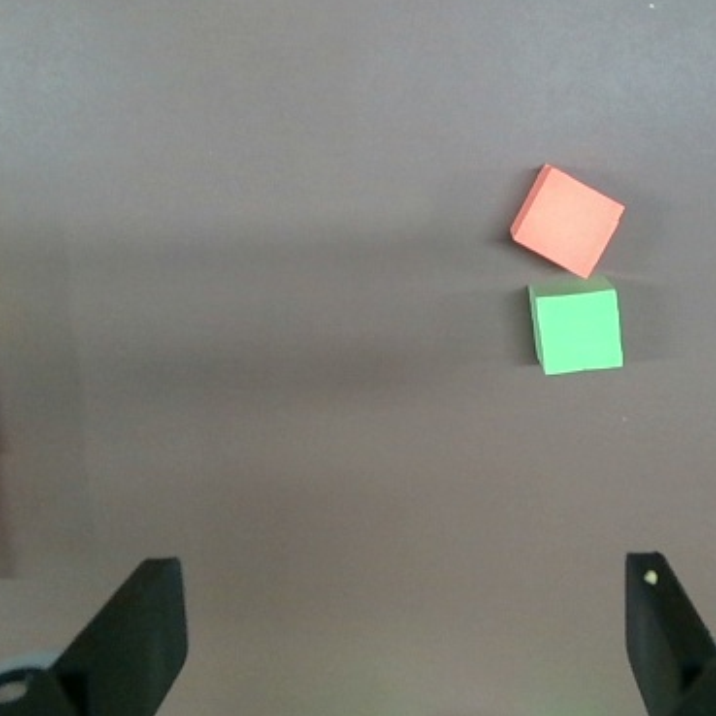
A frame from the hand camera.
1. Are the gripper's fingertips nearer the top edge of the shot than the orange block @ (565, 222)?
No.
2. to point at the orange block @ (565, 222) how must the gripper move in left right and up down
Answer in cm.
It needs 9.1 cm right and 6.6 cm up.
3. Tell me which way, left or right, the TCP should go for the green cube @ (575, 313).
Right, no doubt.
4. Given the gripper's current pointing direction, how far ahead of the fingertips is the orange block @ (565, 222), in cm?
It's 37.9 cm.
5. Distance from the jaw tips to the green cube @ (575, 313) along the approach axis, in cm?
That'd be 38.4 cm.
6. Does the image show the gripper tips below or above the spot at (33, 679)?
The gripper tips appear above the spot at (33, 679) in the image.
